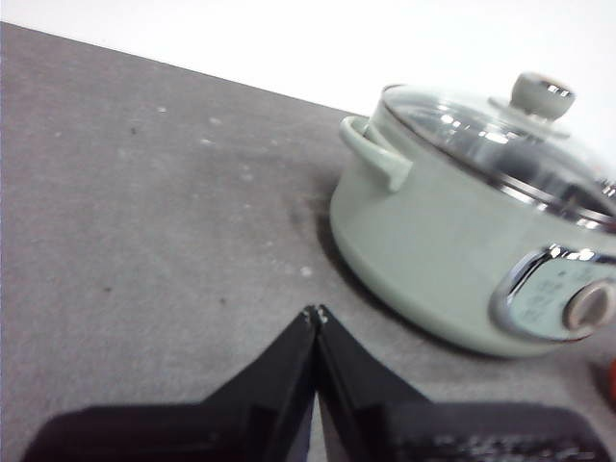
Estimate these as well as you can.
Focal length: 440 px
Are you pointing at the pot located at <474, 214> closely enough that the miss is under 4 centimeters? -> no
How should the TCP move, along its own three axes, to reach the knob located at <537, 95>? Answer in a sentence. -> It's 16.9 centimeters to the right, 5.2 centimeters up and 23.4 centimeters forward.
